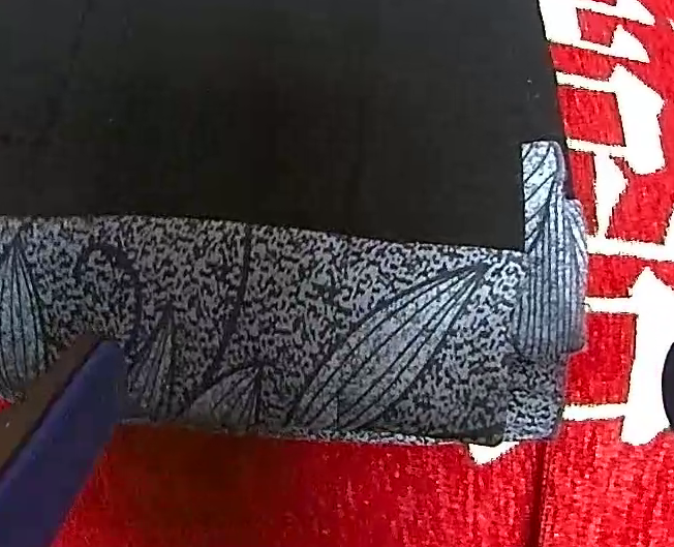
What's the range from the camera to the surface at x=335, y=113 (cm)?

14.6 centimetres.

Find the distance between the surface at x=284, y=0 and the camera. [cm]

15.4 centimetres.

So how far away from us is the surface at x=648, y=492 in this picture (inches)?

7.4 inches.

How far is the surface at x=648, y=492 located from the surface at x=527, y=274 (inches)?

4.4 inches.

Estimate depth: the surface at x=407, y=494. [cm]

19.2 centimetres.

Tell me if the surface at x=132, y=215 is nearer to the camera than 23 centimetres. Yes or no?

Yes.

